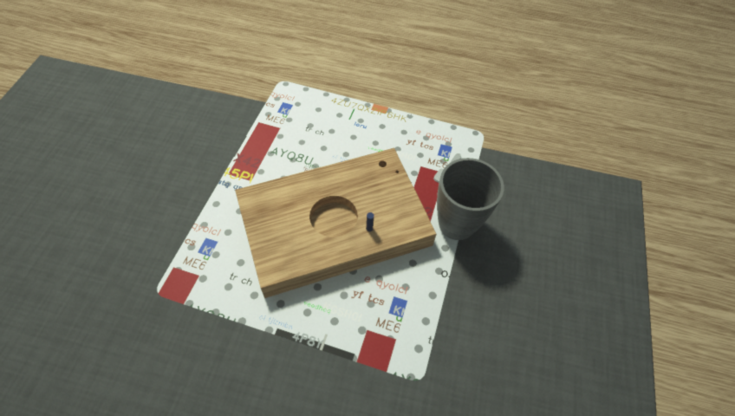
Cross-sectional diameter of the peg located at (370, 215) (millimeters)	7 millimeters
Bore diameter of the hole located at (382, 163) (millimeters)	9 millimeters
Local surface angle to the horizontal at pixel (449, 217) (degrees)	84°
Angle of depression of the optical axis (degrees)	58°
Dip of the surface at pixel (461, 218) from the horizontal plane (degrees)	85°
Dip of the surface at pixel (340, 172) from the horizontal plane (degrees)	0°
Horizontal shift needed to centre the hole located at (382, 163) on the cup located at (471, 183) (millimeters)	103 millimeters
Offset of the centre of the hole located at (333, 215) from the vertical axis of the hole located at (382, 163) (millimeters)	87 millimeters
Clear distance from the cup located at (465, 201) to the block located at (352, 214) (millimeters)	10 millimeters
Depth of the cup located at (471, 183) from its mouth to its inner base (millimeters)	77 millimeters
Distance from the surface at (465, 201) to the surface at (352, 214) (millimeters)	125 millimeters
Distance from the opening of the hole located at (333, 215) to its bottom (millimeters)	14 millimeters
